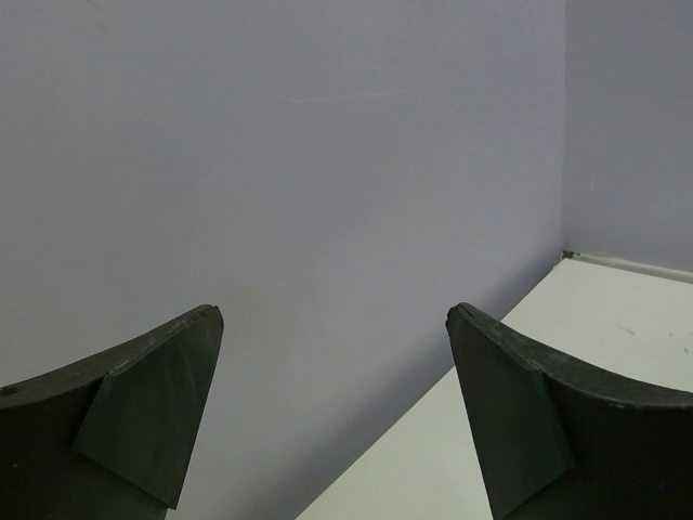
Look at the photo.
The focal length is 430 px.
the lilac wall @ (272, 163)-point (151, 426) closer to camera	point (151, 426)
point (210, 340) depth	141 mm
point (527, 238) to point (465, 34) depth separation	179 mm
point (249, 291) distance to camera	315 mm
true distance the lilac wall @ (272, 163) to point (151, 426)	232 mm
sensor-to-point (326, 262) distance	357 mm
